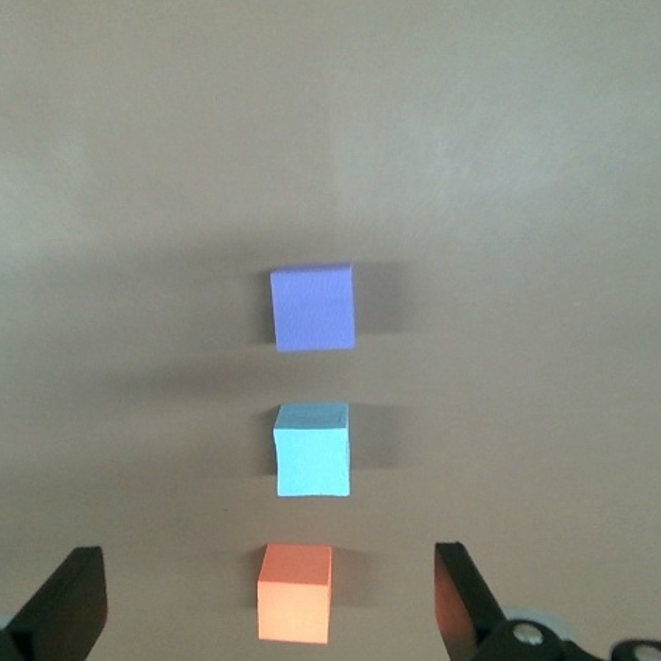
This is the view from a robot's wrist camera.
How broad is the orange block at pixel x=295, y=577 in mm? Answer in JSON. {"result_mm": 63}
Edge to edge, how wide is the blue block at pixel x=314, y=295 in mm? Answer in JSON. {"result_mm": 59}
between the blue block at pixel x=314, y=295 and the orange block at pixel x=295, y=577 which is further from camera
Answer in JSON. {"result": "orange block"}
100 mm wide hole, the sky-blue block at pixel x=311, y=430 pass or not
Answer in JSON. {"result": true}
